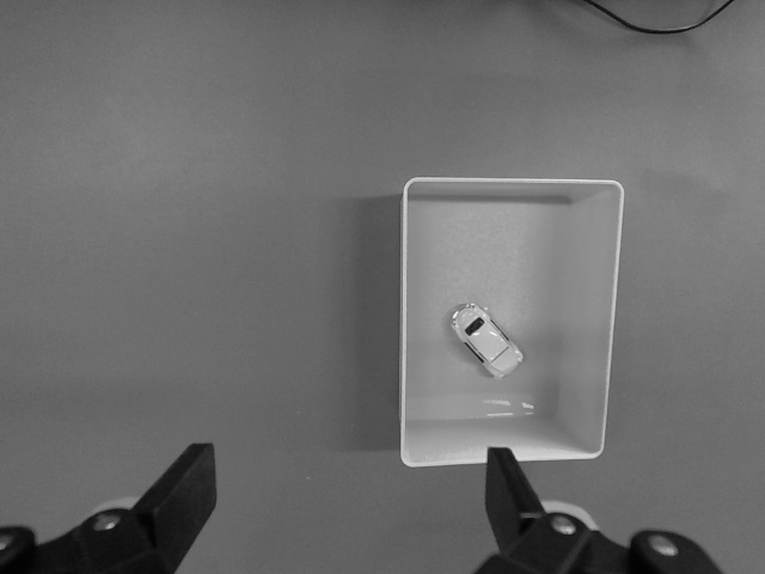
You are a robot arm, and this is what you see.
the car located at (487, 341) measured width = 4.2 centimetres
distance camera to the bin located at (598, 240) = 54.3 centimetres
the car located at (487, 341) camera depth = 57.9 centimetres
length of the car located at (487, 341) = 10.2 centimetres
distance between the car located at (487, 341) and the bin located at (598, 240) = 17.8 centimetres
